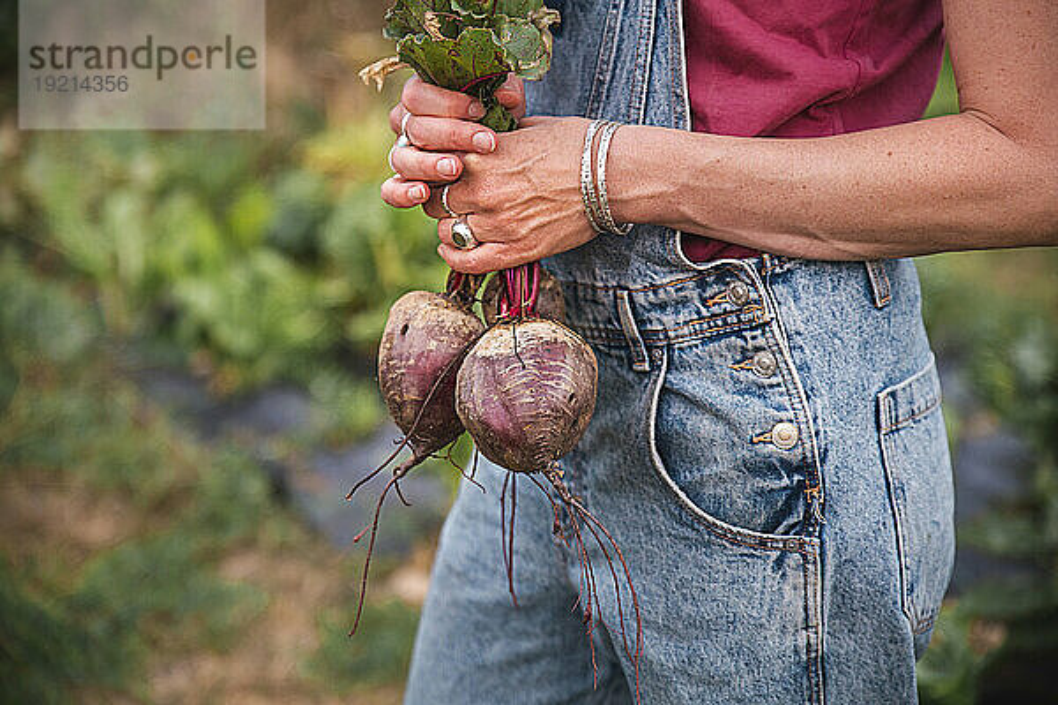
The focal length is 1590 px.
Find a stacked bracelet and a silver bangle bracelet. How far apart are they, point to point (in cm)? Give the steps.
Stacked bracelet: pixel (598, 180), depth ≈ 86.1 cm
Silver bangle bracelet: pixel (602, 184), depth ≈ 86.0 cm
Difference across the image ≈ 0.3 cm
Depth difference = 86.1 - 86.0 = 0.1 cm
Straight-line distance = √(difference across the image² + depth difference²) = √(0.3² + 0.1²) = 0.3 cm
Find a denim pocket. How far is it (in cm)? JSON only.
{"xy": [917, 494], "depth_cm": 89.6}
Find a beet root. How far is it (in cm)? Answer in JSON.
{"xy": [420, 388], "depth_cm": 91.5}
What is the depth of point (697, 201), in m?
0.853
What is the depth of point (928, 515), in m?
0.904
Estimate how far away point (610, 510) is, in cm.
93.8
